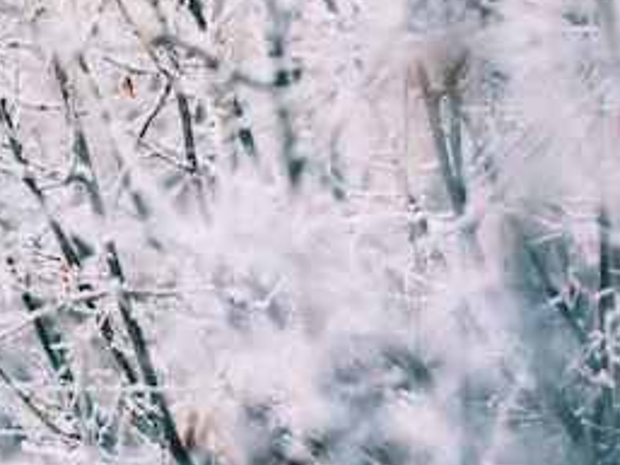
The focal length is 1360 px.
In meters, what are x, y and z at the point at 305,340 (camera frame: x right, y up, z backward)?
(-0.01, -0.20, -2.47)

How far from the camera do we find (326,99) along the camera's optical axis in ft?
8.67

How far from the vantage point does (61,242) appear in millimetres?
2639

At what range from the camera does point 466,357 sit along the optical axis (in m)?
2.51

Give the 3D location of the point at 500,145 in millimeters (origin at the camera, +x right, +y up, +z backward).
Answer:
(357, 163, -2549)

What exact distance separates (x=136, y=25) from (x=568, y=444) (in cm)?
114

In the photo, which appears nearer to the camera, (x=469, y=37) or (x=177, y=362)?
(x=469, y=37)

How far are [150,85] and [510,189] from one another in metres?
0.90

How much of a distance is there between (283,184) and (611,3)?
67 centimetres

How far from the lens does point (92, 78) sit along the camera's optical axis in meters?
2.81

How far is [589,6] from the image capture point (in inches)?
98.4

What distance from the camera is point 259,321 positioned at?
2.57 m

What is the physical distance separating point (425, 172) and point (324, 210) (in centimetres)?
25

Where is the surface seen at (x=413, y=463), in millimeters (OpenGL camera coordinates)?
(205, -457, -2661)

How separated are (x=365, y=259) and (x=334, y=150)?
0.74ft

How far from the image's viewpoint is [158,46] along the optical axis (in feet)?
8.55

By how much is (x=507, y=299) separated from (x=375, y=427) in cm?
38

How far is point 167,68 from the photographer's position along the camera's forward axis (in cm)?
254

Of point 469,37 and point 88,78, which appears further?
point 88,78

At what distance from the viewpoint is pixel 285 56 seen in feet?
8.09
